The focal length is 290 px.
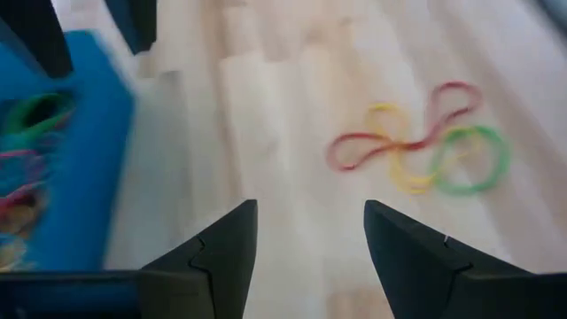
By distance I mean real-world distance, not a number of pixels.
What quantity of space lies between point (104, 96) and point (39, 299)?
23.6 cm

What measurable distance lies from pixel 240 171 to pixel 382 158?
0.119 meters

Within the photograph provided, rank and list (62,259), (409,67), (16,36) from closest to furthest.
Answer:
(16,36)
(62,259)
(409,67)

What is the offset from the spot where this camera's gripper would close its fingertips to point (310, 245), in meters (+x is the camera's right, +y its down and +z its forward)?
(0.008, 0.043, 0.106)

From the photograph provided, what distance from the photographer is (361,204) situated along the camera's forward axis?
22.4 centimetres

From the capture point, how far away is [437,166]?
0.230 m

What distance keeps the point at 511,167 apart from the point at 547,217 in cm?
4.2

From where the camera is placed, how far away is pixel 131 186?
0.813 ft

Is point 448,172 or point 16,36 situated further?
point 448,172

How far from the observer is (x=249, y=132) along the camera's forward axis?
0.258 metres

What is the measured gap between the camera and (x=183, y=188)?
24.3cm

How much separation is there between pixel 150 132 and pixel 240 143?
89 mm

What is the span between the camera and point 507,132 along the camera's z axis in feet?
0.772

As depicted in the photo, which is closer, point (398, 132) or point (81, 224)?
point (81, 224)

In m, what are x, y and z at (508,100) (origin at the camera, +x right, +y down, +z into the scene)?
(0.194, -0.054, 0.246)

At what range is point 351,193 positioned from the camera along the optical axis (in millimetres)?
228

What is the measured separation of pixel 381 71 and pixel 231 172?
168mm

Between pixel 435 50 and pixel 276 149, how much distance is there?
0.595 ft

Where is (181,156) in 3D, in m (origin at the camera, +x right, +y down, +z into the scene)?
(-0.093, -0.005, 0.255)

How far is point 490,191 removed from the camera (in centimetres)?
21.8

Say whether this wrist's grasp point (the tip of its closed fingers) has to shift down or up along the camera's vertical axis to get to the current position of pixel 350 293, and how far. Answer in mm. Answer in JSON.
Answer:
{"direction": "down", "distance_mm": 73}

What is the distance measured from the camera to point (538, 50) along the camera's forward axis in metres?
0.264

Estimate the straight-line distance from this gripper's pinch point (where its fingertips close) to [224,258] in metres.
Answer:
0.050

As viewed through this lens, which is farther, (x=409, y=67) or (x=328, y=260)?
(x=409, y=67)

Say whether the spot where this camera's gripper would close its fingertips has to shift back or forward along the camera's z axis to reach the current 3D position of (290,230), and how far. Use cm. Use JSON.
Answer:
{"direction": "forward", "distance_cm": 11.1}

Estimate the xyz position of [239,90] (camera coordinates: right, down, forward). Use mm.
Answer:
(-45, -69, 277)

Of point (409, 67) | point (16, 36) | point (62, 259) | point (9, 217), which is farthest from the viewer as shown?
point (409, 67)
